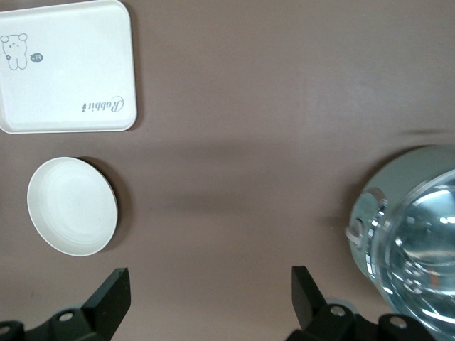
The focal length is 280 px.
estimated width of the plate: 20 cm
viewer distance to the plate: 55 cm
the pot near [412, 234] ↔ the plate near [72, 206] distance: 60 cm
range to the pot: 39 cm
